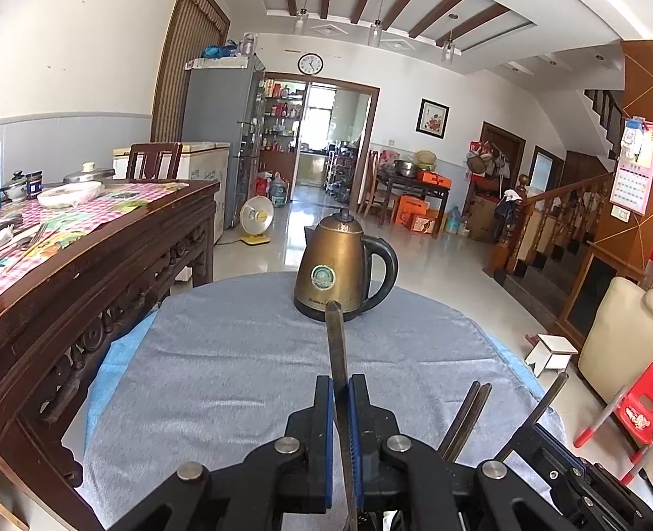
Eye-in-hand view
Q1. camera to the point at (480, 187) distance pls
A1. 463.4 cm.

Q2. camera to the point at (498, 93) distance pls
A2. 399.7 cm.

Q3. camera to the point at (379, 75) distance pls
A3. 398.3 cm.

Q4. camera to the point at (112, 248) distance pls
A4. 42.5 cm.

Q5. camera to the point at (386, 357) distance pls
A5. 56.6 cm.

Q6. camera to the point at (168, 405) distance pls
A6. 37.1 cm.

